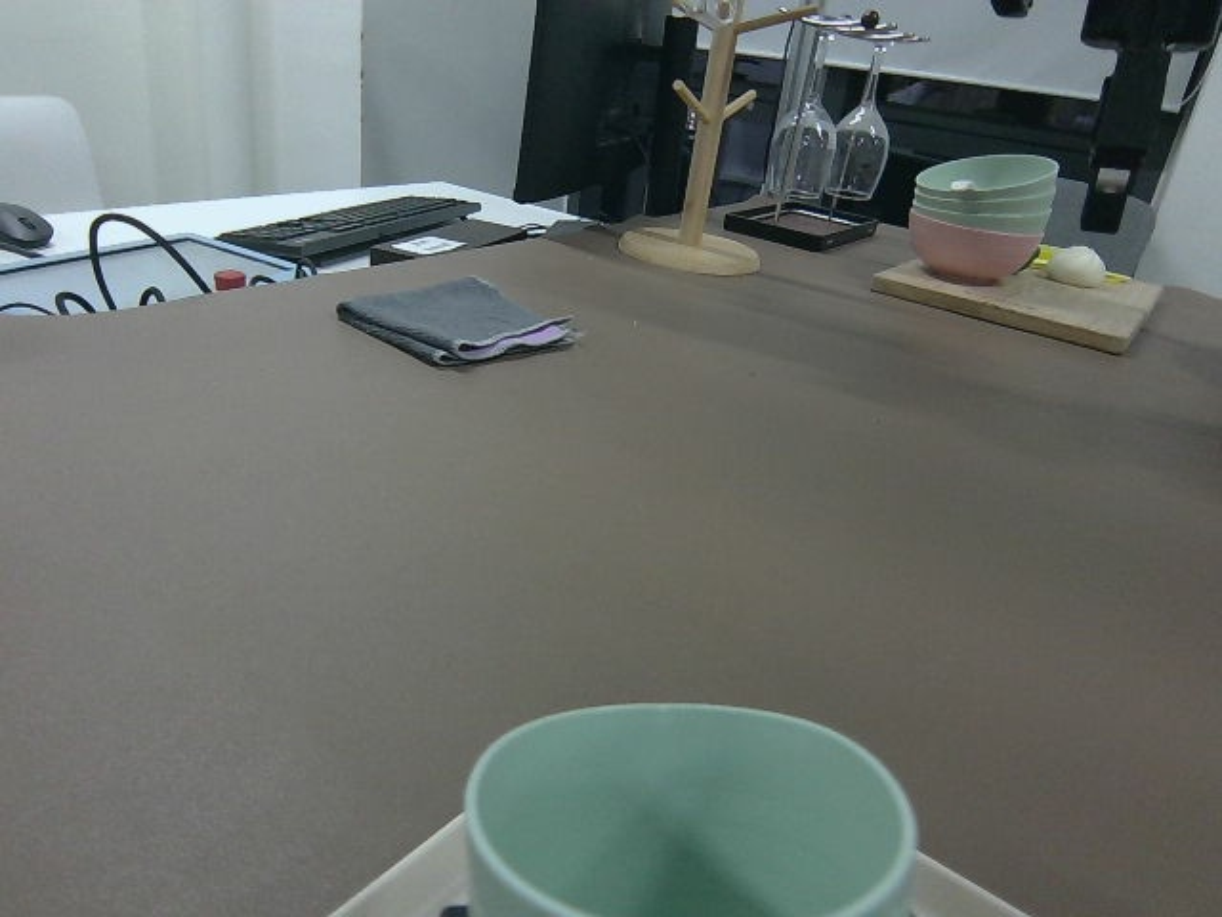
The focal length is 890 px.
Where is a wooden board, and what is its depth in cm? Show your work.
Position in the image: (1100, 316)
Opposite edges: (876, 289), (1143, 319)
Size in the image = √((1143 - 876)² + (319 - 289)²) = 269 px
True size ≈ 25.3 cm
Depth = focal length · true size / size in the image = 890 · 25.3 / 269 = 83.7 cm
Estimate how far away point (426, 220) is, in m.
1.313
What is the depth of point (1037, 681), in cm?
33.5
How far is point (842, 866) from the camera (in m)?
0.153
